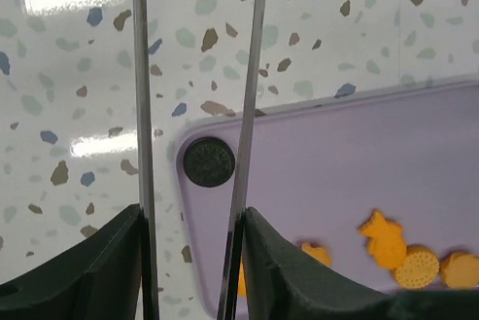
[request] Determine the left-right offset of the lilac tray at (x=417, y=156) from the fingertips.
[reply] Right by 203 mm.
[request] The lilac tray: still ahead of the fingertips after they advance 200 mm in the direction they face? Return a boolean.
[reply] False
